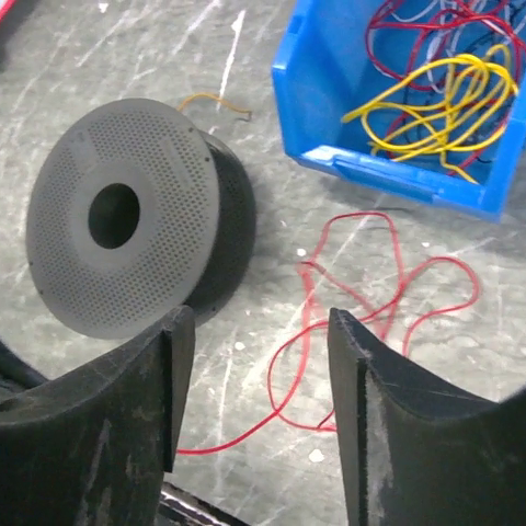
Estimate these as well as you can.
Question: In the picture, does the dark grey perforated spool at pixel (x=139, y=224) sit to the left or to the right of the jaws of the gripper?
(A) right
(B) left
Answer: (B)

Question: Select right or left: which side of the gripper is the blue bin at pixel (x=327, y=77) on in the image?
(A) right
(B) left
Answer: (A)

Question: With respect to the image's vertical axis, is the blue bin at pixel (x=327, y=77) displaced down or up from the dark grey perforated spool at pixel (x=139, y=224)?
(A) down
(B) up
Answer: (B)

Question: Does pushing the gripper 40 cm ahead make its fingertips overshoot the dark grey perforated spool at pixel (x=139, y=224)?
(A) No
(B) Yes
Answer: (B)

